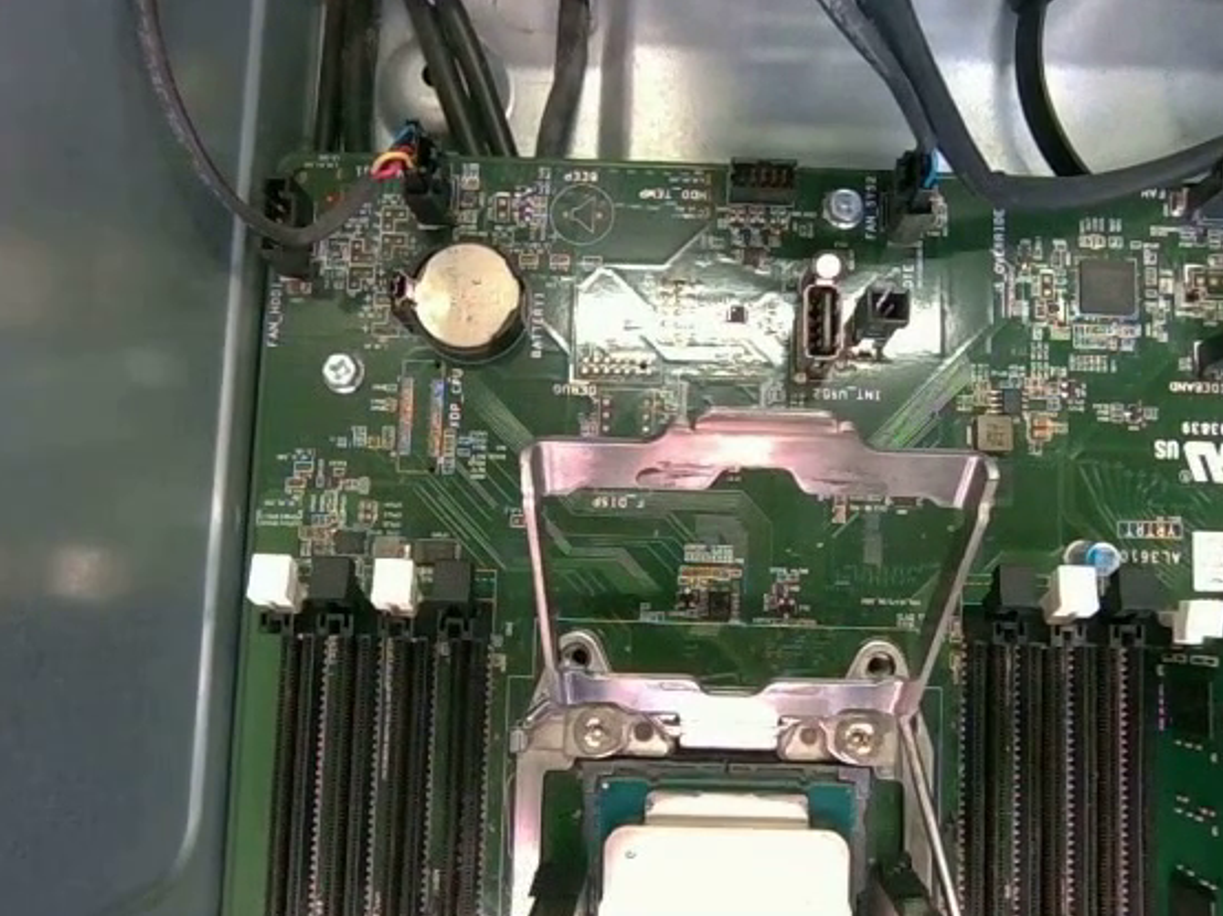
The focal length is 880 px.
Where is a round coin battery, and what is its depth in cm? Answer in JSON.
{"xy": [466, 294], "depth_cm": 16.2}
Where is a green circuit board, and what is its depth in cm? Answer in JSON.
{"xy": [705, 548], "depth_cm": 16.4}
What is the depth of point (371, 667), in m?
0.16
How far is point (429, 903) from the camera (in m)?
0.16
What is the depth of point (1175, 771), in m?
0.15
